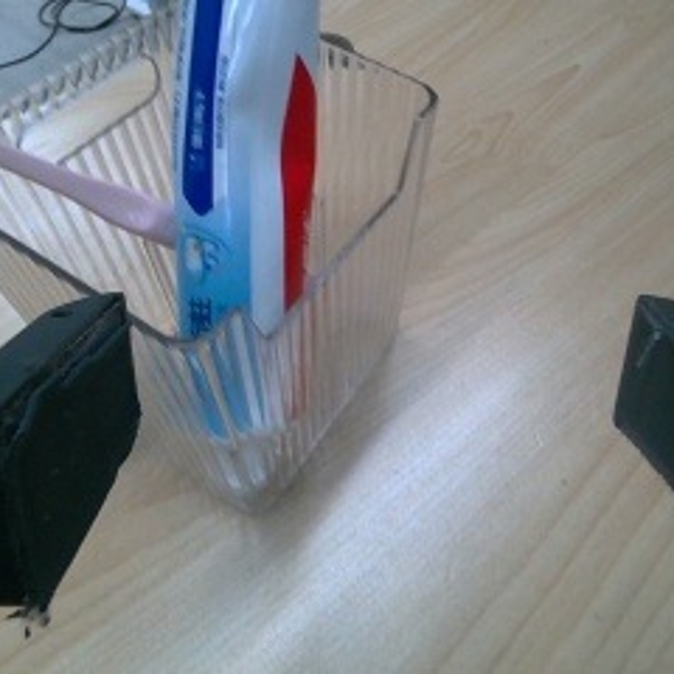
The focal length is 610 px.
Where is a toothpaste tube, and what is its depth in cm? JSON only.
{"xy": [251, 37], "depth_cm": 16.0}
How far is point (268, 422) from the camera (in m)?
0.170
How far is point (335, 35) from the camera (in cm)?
40.5
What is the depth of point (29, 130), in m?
0.172
